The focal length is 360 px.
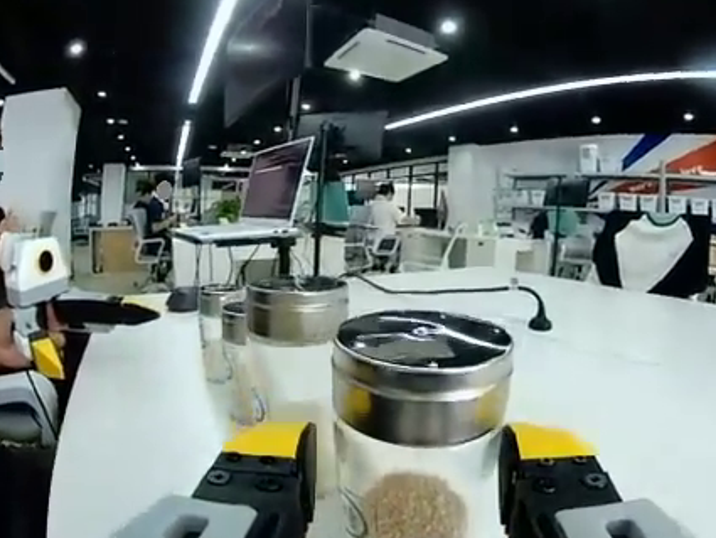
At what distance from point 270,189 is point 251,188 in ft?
0.45

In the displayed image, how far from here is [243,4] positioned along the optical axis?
8.437 ft

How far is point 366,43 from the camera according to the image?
2.76m

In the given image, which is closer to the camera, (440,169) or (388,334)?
(388,334)

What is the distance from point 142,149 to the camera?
566.2cm

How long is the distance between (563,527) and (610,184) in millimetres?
5374

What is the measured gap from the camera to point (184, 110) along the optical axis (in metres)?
4.86

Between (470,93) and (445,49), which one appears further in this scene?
(470,93)

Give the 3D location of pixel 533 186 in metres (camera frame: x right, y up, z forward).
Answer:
(2.698, 1.302, 4.955)

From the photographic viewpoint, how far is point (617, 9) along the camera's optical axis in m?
1.83

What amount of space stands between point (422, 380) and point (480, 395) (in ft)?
0.06

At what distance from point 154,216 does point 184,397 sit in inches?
147.38

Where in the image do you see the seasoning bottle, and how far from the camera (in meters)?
[422,459], 0.082 meters

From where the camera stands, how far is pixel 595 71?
2.99m

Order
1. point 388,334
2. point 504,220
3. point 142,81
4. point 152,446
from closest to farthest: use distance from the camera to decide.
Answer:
point 388,334
point 152,446
point 142,81
point 504,220

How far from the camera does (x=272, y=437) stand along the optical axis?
86 millimetres

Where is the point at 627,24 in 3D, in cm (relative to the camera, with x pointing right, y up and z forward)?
(238.3, 230.8, 197.0)

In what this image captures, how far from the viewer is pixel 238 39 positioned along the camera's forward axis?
3.249 feet
